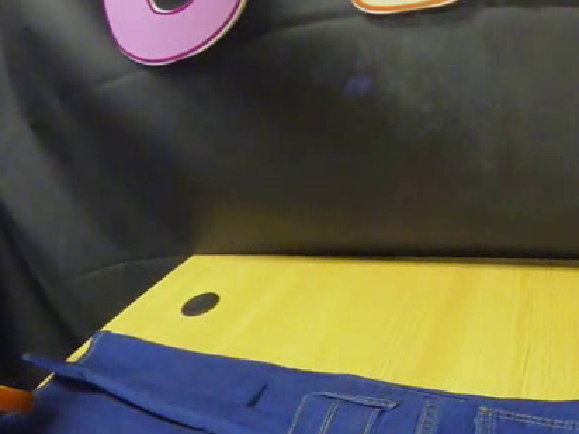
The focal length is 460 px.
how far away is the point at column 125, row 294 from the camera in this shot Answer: 0.953 m or so.
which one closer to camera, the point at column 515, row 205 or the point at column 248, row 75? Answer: The point at column 515, row 205 is the nearer one.
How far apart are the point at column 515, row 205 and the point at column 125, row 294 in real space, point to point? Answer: ~0.811 m
